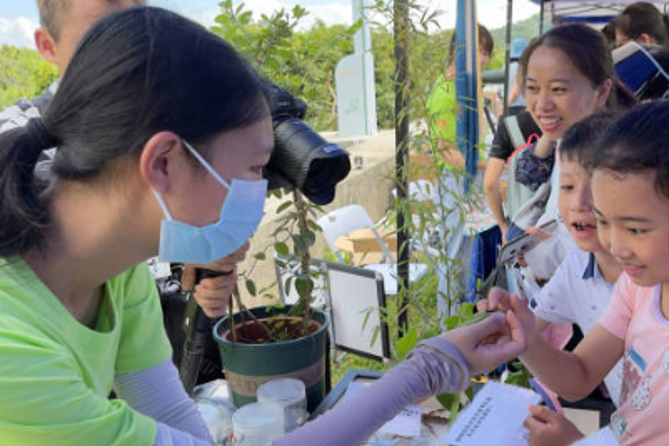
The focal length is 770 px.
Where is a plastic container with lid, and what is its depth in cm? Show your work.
Position in the image: (286, 400)
Edges: (269, 381), (304, 421)
Size in the image = √((304 − 269)² + (421 − 381)²) = 53 px
True size ≈ 7.7 cm
Depth = focal length × true size / size in the image = 770 × 7.7 / 53 = 111.9 cm
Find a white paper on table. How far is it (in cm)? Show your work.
Position in the image: (491, 418)
Edges: (452, 445), (533, 391)
Size in the image = √((533 − 452)² + (445 − 391)²) = 97 px
True size ≈ 12.3 cm
Depth = focal length × true size / size in the image = 770 × 12.3 / 97 = 97.6 cm
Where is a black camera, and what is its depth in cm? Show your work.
Position in the image: (302, 151)
Edges: (264, 81), (329, 202)
Size in the image = √((329 − 264)² + (202 − 81)²) = 137 px
True size ≈ 18.2 cm
Depth = focal length × true size / size in the image = 770 × 18.2 / 137 = 102.3 cm
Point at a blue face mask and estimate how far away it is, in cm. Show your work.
Position in the image: (217, 233)
Edges: (159, 259), (267, 184)
Size in the image = √((267 − 159)² + (259 − 184)²) = 131 px
True size ≈ 15.4 cm
Depth = focal length × true size / size in the image = 770 × 15.4 / 131 = 90.5 cm
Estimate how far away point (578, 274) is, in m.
1.229
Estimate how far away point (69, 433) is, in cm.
72.1
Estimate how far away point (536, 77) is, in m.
1.564
